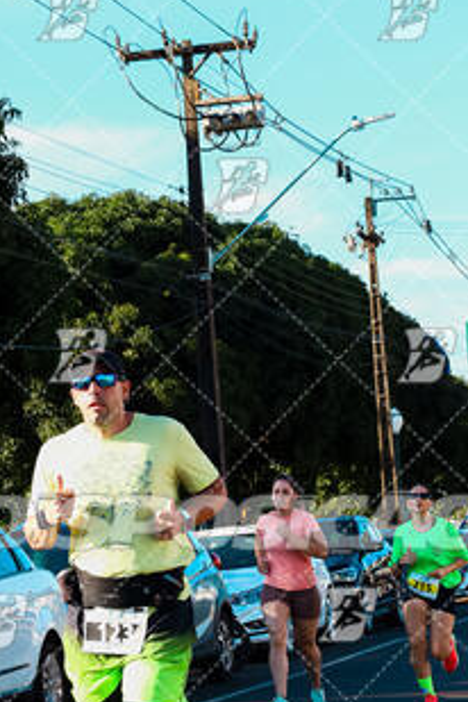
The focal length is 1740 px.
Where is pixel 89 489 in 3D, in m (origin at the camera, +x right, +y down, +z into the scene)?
(-0.58, 0.55, 6.97)

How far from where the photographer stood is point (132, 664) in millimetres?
6887

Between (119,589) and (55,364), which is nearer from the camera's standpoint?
(119,589)

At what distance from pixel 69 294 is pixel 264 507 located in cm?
1695

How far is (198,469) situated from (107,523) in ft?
1.48

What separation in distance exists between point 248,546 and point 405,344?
134ft

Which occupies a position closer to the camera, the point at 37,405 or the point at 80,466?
the point at 80,466

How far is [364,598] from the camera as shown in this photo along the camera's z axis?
26.4 meters

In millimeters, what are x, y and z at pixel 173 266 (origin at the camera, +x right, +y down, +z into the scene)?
(-1560, -2175, 45260)

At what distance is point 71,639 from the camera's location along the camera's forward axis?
6.99 m

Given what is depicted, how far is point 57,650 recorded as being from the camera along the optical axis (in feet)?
45.2

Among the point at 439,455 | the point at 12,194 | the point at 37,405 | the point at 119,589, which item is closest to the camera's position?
the point at 119,589

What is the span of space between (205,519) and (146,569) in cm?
40

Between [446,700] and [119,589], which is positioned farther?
[446,700]

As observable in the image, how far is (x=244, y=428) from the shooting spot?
46649 millimetres

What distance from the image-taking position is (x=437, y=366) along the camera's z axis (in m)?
61.0

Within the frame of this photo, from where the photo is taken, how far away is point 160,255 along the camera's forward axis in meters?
45.6

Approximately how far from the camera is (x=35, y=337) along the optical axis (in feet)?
86.0

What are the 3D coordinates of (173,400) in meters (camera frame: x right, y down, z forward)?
(-1.42, 1.18, 41.01)

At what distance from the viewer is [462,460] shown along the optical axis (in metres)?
69.2

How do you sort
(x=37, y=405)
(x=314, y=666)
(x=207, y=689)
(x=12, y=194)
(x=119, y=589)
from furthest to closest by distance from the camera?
(x=37, y=405), (x=12, y=194), (x=207, y=689), (x=314, y=666), (x=119, y=589)

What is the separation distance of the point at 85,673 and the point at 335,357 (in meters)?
46.2

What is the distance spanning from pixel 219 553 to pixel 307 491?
36461mm
